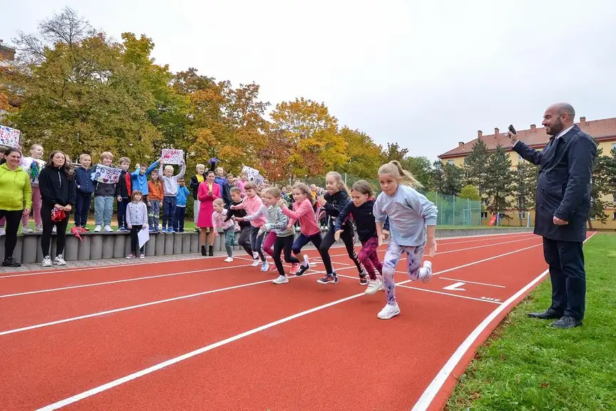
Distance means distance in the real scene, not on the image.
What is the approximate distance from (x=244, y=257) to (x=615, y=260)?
35.7 feet

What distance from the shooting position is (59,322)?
4.71 meters

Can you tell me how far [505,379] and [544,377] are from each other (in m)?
0.31

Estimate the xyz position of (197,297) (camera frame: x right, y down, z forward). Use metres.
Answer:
(-1.66, 1.38, 6.17)

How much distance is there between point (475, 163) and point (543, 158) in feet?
228

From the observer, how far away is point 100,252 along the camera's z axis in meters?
10.1

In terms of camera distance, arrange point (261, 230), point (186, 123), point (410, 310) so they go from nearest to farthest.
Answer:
point (410, 310), point (261, 230), point (186, 123)

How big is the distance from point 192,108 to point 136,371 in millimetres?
28212

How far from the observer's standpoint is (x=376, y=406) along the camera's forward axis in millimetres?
2863

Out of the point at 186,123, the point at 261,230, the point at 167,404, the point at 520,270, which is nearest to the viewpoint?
the point at 167,404

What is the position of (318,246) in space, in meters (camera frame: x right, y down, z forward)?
(0.19, 0.77, 7.70)

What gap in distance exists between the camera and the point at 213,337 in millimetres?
4285

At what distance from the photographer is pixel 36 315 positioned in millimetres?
4980

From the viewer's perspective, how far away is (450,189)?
2776 inches

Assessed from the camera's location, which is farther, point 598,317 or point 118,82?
point 118,82

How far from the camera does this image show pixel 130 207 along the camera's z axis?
1016 cm

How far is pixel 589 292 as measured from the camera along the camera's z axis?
6574 mm

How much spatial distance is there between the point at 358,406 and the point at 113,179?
9.42 meters

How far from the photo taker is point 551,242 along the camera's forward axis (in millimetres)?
4898

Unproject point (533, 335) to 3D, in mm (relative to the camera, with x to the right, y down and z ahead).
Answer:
(2383, 1367, 4316)

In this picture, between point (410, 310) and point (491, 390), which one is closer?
point (491, 390)

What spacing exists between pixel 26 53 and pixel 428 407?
28911mm

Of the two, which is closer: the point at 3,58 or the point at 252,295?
the point at 252,295
